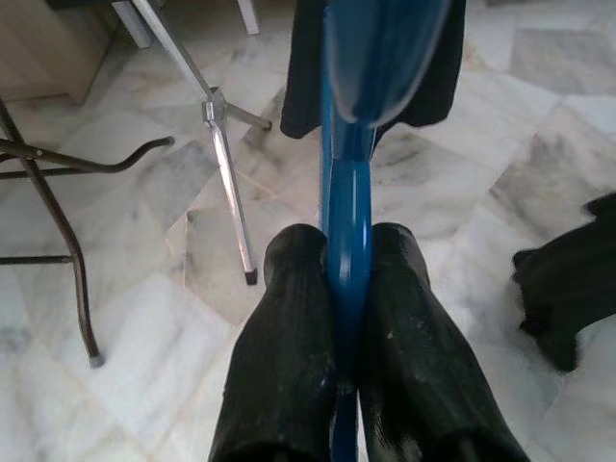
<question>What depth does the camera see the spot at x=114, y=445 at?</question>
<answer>~72.5 cm</answer>
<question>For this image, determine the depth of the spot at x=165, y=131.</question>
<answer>~106.5 cm</answer>
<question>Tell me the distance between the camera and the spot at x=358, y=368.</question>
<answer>~7.3 cm</answer>
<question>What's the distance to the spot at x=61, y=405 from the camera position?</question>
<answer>~77.5 cm</answer>
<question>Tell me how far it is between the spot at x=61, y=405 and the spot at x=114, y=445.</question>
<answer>~15.0 cm</answer>
